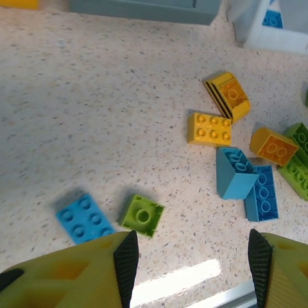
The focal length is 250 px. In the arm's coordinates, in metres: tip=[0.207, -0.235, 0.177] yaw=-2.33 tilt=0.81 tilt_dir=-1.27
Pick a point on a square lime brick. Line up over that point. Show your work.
Square lime brick: pixel (142, 215)
Spot straight below the gripper: (119, 222)
Error right in the picture ≈ 0.021 m
Error up in the picture ≈ 0.007 m
Picture right, in the arm's axes = (cos(yaw), sin(yaw)) = (cos(-2.33), sin(-2.33)) = (-0.688, -0.725)
Picture up, in the arm's axes = (-sin(yaw), cos(yaw)) = (0.725, -0.688)
Move = error right · picture right + error up · picture up = 0.021 · (-0.688, -0.725) + 0.007 · (0.725, -0.688) = (-0.009, -0.020) m
Goal = tip + move = (0.207, -0.235) + (-0.009, -0.020) = (0.198, -0.255) m
Length of the move = √((-0.009)² + (-0.020)²) = 0.022 m
Lined up to begin with (within 0.02 m)? 0.022 ≥ 0.02, so no
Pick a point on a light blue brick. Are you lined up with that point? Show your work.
Light blue brick: pixel (83, 218)
Spot straight below the gripper: (119, 222)
Error right in the picture ≈ -0.030 m
Error up in the picture ≈ 0.004 m
Picture right, in the arm's axes = (cos(yaw), sin(yaw)) = (cos(-2.33), sin(-2.33)) = (-0.688, -0.725)
Picture up, in the arm's axes = (-sin(yaw), cos(yaw)) = (0.725, -0.688)
Move = error right · picture right + error up · picture up = -0.030 · (-0.688, -0.725) + 0.004 · (0.725, -0.688) = (0.024, 0.019) m
Goal = tip + move = (0.207, -0.235) + (0.024, 0.019) = (0.231, -0.216) m
Length of the move = √(0.024² + 0.019²) = 0.031 m
Lined up (within 0.02 m)? 0.031 ≥ 0.02, so no
